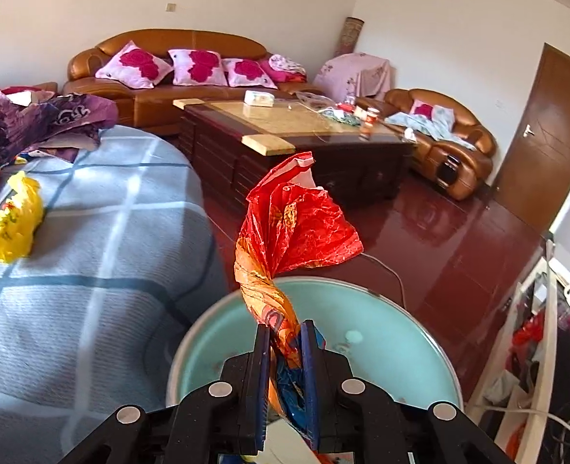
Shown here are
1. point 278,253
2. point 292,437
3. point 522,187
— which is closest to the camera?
point 278,253

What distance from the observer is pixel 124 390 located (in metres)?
0.153

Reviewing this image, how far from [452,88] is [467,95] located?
20.3 centimetres

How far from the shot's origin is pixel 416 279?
1.297 metres

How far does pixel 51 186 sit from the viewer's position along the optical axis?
280 mm

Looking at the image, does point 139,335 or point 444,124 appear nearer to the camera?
point 139,335

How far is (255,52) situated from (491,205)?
2.843 metres

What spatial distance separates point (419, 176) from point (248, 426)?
2726 millimetres

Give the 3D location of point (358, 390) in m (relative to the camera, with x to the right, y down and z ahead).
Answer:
(0.020, 0.042, 0.070)

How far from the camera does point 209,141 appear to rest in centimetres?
123.9

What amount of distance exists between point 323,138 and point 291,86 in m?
1.571

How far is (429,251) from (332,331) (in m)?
1.464

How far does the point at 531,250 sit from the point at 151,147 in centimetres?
300.4

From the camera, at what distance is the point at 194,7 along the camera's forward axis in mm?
2180

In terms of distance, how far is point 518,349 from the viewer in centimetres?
76.1

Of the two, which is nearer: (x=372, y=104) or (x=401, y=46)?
(x=372, y=104)

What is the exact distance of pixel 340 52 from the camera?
355.4 centimetres

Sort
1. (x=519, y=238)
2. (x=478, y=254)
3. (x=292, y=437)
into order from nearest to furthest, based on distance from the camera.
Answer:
(x=292, y=437)
(x=478, y=254)
(x=519, y=238)

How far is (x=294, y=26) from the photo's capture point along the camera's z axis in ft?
9.734

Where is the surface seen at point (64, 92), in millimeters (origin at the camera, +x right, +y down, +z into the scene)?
(-1545, -1035, 1527)

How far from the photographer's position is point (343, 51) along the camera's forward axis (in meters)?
3.549

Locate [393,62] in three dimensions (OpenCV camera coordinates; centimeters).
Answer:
(137.1, -217.3, 321.0)

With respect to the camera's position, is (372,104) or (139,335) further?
(372,104)
